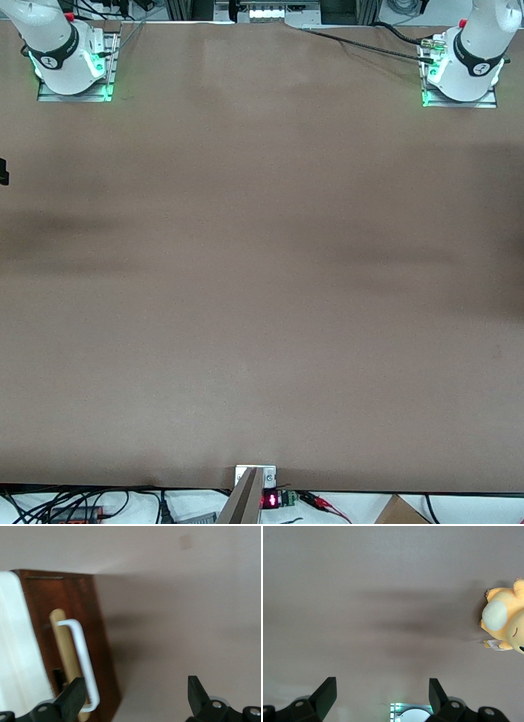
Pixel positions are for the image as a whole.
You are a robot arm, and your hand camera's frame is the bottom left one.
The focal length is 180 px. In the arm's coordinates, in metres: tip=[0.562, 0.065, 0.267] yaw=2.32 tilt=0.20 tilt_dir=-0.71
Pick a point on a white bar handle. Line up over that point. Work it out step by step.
White bar handle: at (83, 662)
Going straight down, the gripper lands at: (165, 615)
Gap right in the image ≈ -0.123 m
Gap up in the image ≈ -0.054 m
Image right, in the arm's axes = (cos(yaw), sin(yaw)) = (cos(2.32), sin(2.32)) = (-0.681, 0.732)
Image up, in the arm's axes = (-sin(yaw), cos(yaw)) = (-0.732, -0.681)
Move = gap right × image right + gap up × image up = -0.123 × (-0.681, 0.732) + (-0.054) × (-0.732, -0.681) = (0.123, -0.053) m
Goal = tip + move = (0.562, 0.065) + (0.123, -0.053) = (0.685, 0.012) m
Length of the move = √(0.123² + (-0.053)²) = 0.134 m
Already lined up (within 0.02 m)? 0.134 ≥ 0.02, so no
